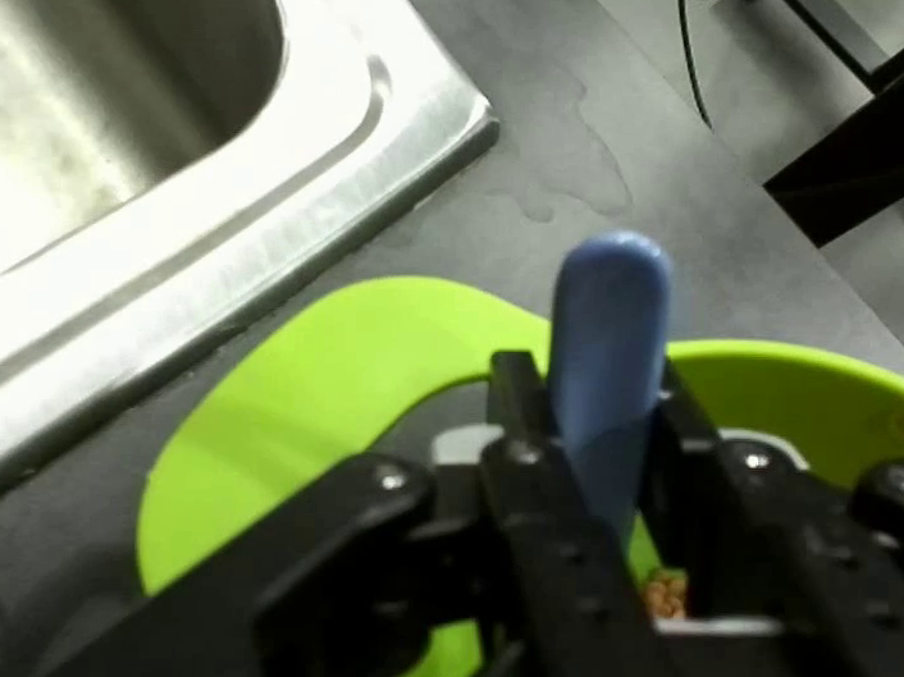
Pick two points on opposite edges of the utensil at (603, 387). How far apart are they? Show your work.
Real size: about 1.8 cm
Opposite edges: (549, 384), (661, 392)
Apparent size = sqrt((661 - 549)^2 + (392 - 384)^2) = 112 px
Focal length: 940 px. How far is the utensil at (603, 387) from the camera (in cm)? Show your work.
Distance from the camera = focal length * real size / apparent size = 940 * 1.8 / 112 = 15.1 cm
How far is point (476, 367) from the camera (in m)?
0.197
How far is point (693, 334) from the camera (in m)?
0.285
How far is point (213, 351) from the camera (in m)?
0.248
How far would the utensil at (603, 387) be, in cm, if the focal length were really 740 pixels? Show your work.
Distance from the camera = focal length * real size / apparent size = 740 * 1.8 / 112 = 11.9 cm
